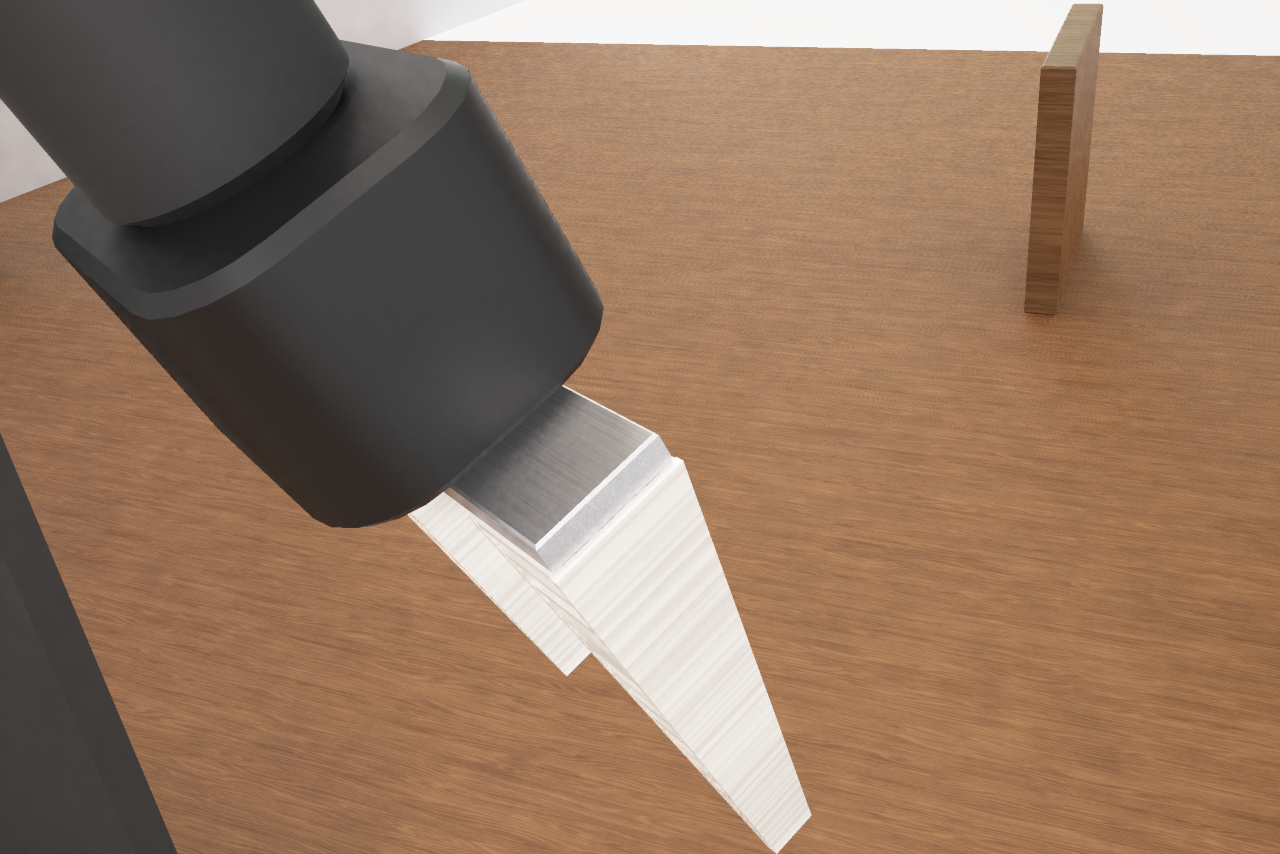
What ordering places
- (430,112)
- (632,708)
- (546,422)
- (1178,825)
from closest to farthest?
(430,112)
(546,422)
(1178,825)
(632,708)

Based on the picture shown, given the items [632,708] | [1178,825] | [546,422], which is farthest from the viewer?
[632,708]

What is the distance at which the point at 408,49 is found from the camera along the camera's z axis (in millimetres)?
4876

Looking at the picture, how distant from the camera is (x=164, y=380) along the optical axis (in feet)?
8.946

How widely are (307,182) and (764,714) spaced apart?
0.123m

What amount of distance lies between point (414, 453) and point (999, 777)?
155.1 centimetres

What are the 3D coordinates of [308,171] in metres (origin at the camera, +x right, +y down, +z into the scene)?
(-0.045, -0.035, 0.174)

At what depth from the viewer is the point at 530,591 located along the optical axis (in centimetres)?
30.5

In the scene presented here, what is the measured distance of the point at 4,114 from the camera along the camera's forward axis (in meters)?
3.758

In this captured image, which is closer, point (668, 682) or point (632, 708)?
point (668, 682)

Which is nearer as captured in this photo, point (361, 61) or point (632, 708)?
point (361, 61)

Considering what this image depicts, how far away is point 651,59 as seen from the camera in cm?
444.6

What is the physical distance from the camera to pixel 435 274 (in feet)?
0.577

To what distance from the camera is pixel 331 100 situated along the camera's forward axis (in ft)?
0.601

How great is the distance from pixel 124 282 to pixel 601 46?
4.680m

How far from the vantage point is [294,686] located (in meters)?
1.861

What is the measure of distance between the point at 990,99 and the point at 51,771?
3598mm

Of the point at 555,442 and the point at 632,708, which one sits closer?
the point at 555,442

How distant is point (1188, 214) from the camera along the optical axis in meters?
2.946

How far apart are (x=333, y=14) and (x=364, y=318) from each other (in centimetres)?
479.4

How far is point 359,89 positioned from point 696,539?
83 mm

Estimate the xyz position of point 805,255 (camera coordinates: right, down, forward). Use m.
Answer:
(0.382, -0.396, 2.955)

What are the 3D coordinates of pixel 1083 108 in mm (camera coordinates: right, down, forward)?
(885, -635, 2554)
